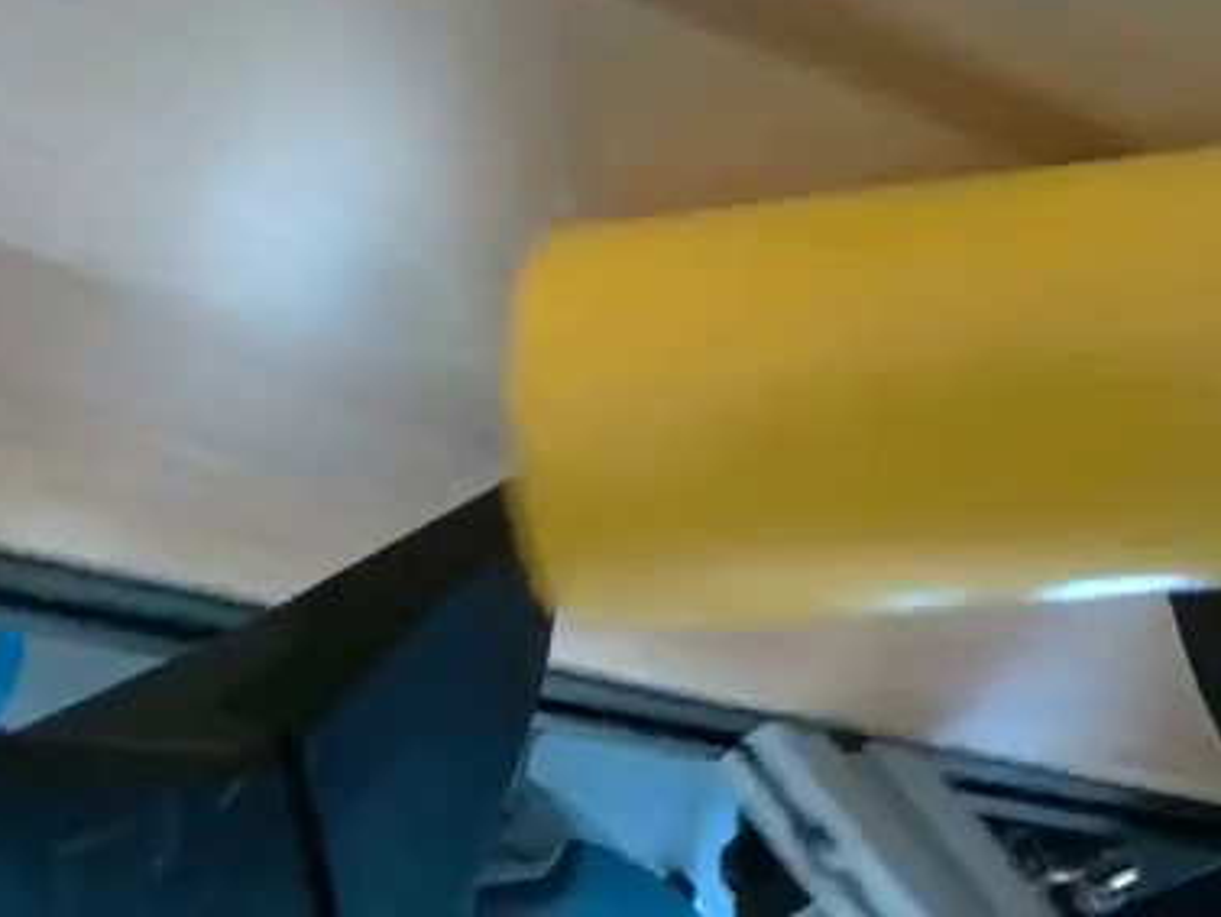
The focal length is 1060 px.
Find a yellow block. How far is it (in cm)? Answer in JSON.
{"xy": [1021, 383], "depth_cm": 7.0}
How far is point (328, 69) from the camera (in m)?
0.08
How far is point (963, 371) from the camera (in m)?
0.07
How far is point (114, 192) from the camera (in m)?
0.09
